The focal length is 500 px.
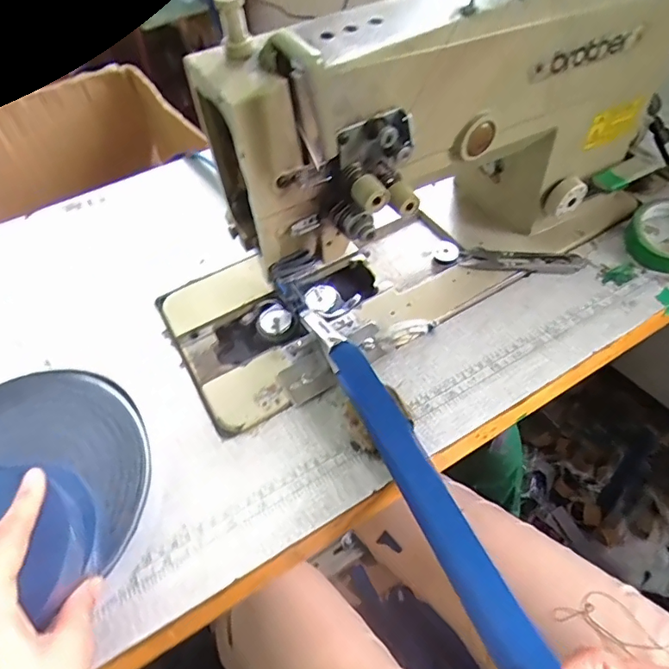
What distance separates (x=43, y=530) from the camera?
0.298m

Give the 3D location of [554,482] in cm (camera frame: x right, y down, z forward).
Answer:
(43.5, 29.1, 98.8)

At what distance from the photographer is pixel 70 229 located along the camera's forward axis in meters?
0.576

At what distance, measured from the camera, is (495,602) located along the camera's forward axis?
32.9cm

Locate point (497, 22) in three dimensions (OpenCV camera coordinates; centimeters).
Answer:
(11.0, -21.1, 32.7)

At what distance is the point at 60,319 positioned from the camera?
50.9 cm

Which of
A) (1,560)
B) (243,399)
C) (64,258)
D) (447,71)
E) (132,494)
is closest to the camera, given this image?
(1,560)

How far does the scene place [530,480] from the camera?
1.018m

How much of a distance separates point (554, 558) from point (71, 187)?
1.152m

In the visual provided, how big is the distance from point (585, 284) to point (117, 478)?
451 millimetres

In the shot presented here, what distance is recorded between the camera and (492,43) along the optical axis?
328 mm

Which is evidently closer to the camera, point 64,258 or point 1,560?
point 1,560

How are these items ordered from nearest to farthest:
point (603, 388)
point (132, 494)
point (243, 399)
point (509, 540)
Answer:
point (132, 494)
point (243, 399)
point (509, 540)
point (603, 388)

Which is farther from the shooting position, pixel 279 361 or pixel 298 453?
pixel 279 361

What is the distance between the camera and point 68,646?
0.876 ft

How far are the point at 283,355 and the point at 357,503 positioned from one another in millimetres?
147

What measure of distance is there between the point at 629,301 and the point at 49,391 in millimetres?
527

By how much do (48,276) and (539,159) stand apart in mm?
512

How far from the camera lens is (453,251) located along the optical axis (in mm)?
518

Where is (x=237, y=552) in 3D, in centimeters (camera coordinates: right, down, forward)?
(-7.1, 15.9, 37.2)

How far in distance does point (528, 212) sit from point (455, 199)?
0.291 feet

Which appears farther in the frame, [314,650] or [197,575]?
[314,650]

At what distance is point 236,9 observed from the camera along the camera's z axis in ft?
5.075
